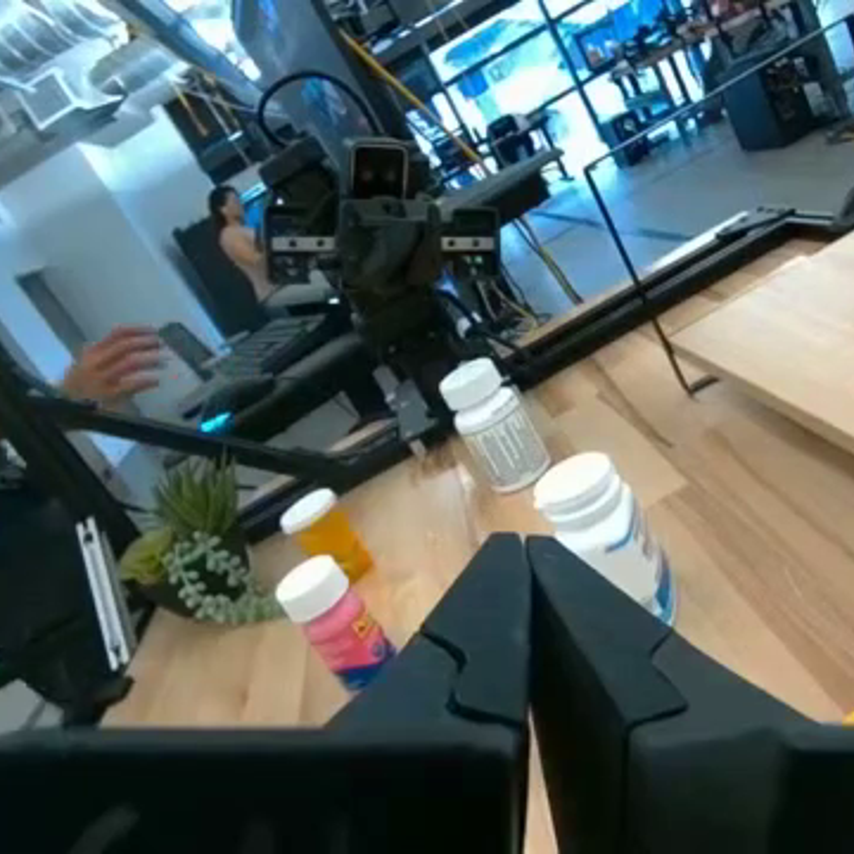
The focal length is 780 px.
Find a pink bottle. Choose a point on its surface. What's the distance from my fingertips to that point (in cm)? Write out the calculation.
Where the fingertips would meet: pixel (530, 562), depth: about 10.9 cm
Pink bottle: pixel (323, 606), depth: about 42.6 cm
Ahead = object depth - fingertip depth = 42.6 - 10.9 = 31.7 cm
Right of the fingertips: about -8.3 cm
Down from the fingertips: about 7.8 cm
Distance = sqrt(ahead^2 + right^2 + down^2) = sqrt(31.7^2 + (-8.3)^2 + 7.8^2) = 33.7 cm
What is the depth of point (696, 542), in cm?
40.9
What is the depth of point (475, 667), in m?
0.068
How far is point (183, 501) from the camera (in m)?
0.664
